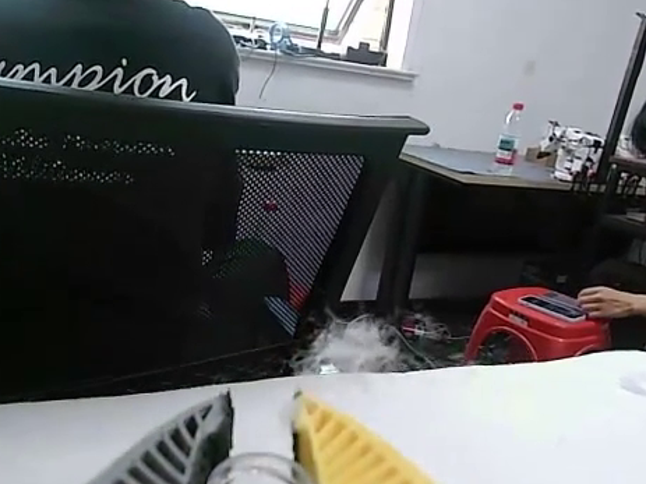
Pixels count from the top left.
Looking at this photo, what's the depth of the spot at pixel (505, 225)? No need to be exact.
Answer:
2.46 m
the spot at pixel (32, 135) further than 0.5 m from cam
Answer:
no
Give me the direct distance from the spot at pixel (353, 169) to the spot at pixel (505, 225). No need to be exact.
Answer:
2.05 m
